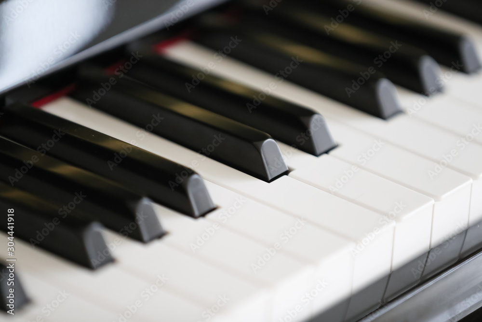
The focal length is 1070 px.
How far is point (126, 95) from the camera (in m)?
0.395
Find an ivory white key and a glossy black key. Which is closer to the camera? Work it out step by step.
Ivory white key: at (263, 192), depth ≈ 35.5 cm
Glossy black key: at (237, 103), depth ≈ 39.4 cm
Compare the depths: 35.5 < 39.4
Closer: ivory white key
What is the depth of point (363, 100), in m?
0.404
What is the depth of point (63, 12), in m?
0.377
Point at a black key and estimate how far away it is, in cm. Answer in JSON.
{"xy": [188, 126], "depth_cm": 38.0}
